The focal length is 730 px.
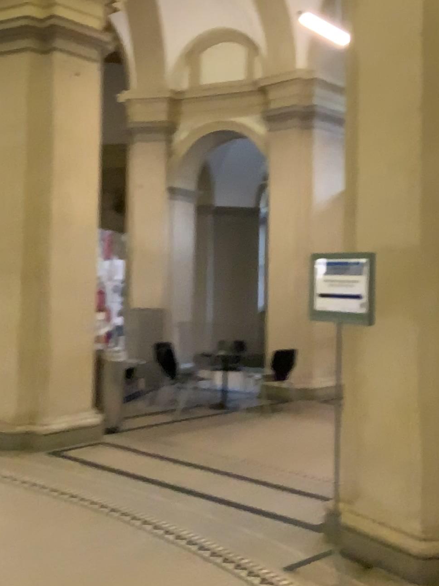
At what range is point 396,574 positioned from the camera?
4.14 meters

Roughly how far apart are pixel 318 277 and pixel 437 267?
0.68 meters

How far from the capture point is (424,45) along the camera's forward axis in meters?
4.13

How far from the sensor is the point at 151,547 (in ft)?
14.8

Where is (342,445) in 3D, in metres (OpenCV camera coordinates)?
(0.79, 0.98, 4.77)

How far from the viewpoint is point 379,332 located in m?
4.46

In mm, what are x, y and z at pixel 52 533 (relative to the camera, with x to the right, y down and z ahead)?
(-1036, 1490, 4704)

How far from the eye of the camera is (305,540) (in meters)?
4.64

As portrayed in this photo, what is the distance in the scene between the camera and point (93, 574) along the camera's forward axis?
4129mm

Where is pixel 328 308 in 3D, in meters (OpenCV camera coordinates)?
(0.62, 0.09, 4.16)

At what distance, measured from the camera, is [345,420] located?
4.76 meters

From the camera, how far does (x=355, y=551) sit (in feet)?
14.5

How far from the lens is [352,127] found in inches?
184
